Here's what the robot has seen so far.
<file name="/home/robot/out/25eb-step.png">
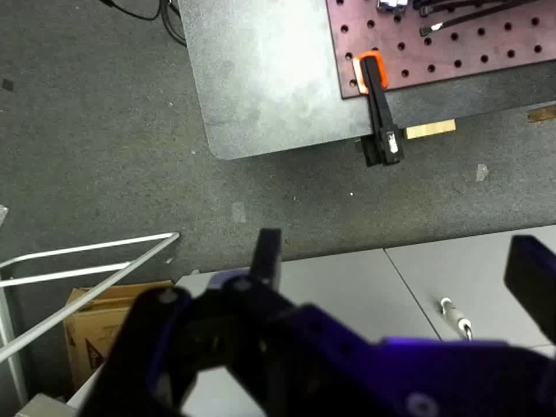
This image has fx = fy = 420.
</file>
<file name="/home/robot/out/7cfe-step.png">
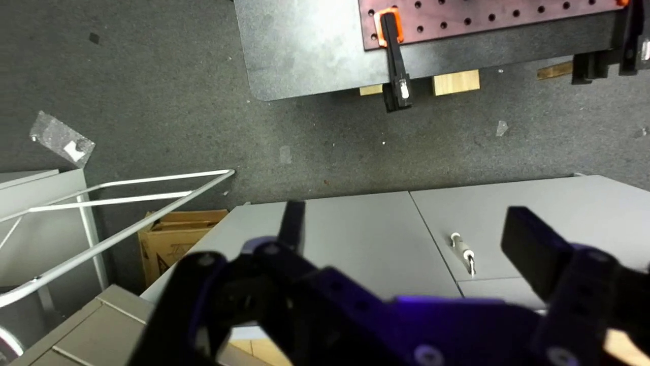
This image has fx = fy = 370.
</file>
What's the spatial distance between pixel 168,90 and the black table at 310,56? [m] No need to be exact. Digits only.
1.3
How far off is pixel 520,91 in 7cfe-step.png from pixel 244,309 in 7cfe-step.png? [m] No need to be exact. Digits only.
1.5
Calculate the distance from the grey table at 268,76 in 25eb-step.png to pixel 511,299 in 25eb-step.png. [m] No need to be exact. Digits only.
0.7
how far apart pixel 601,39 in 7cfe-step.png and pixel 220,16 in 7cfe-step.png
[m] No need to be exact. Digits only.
1.4
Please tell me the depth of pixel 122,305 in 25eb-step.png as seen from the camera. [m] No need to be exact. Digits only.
1.5
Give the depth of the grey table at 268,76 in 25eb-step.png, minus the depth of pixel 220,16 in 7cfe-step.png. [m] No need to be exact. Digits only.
-1.1
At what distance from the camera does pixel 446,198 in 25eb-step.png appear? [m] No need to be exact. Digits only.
1.4
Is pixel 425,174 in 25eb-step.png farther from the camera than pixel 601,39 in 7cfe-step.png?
Yes.
